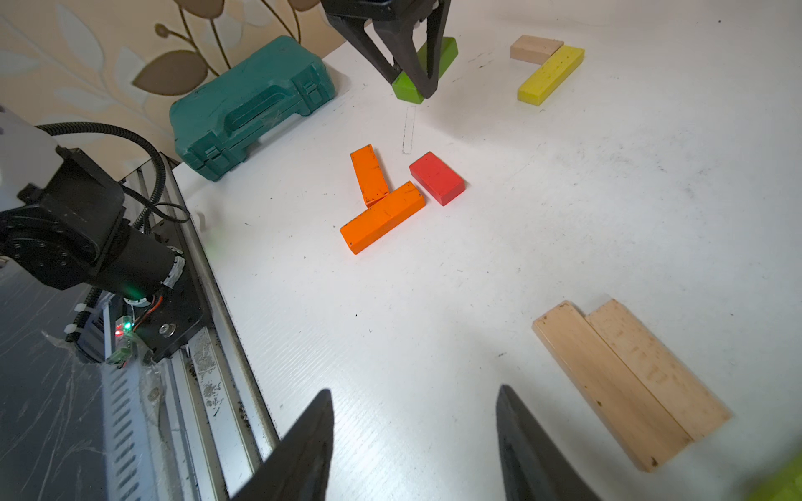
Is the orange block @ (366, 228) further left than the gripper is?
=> Yes.
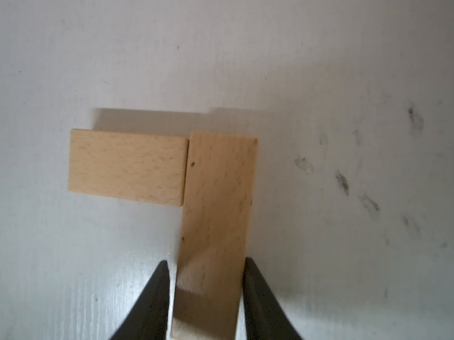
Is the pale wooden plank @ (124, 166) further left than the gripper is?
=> Yes.
